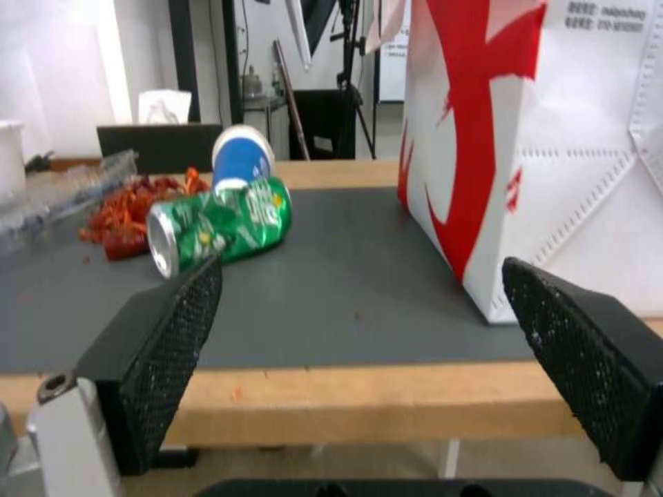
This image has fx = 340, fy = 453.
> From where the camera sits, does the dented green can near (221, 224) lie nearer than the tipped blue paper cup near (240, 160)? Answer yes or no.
Yes
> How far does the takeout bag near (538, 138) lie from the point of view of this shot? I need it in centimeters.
21 centimeters
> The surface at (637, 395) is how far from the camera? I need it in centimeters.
7 centimeters
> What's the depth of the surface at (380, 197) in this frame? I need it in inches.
21 inches
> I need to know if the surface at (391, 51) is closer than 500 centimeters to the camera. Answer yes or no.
Yes
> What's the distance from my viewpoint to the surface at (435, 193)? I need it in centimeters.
32 centimeters
